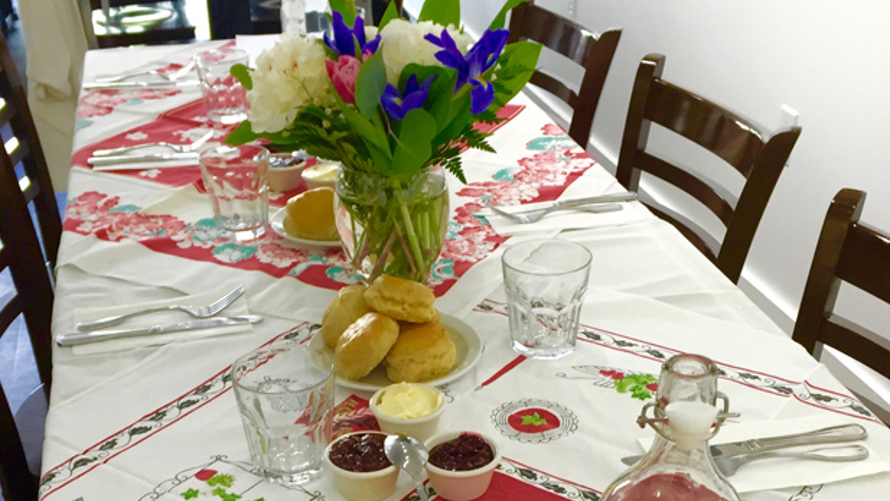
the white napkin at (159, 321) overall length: 0.2 m
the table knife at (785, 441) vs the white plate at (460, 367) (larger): the table knife
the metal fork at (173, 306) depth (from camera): 1.6 m
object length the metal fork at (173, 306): 0.2 m
